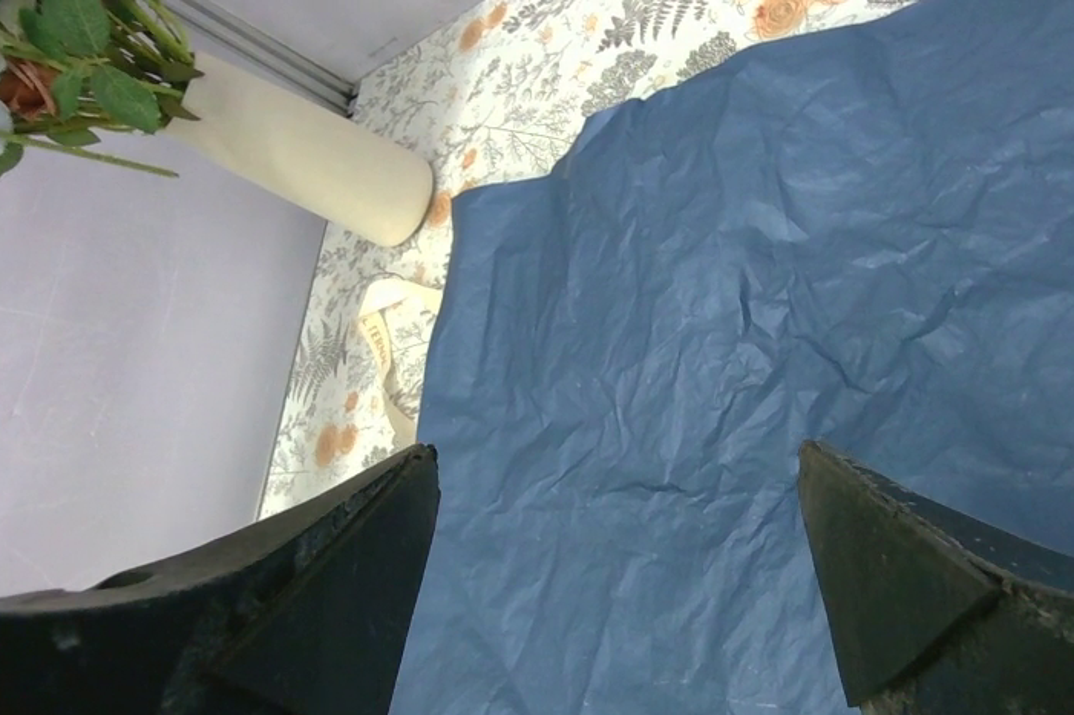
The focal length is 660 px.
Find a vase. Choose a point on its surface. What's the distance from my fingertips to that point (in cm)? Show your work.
Where the fingertips would meet: pixel (617, 456), depth ≈ 14.9 cm
Vase: pixel (264, 133), depth ≈ 53.5 cm
Forward = object depth - fingertip depth = 53.5 - 14.9 = 38.6 cm
Right of the fingertips ≈ -28.9 cm
Down from the fingertips ≈ -21.5 cm
Distance = sqrt(forward^2 + right^2 + down^2) = sqrt(38.6^2 + (-28.9)^2 + (-21.5)^2) = 52.8 cm
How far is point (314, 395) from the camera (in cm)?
71.1
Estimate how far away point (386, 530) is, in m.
0.115
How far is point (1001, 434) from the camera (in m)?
0.286
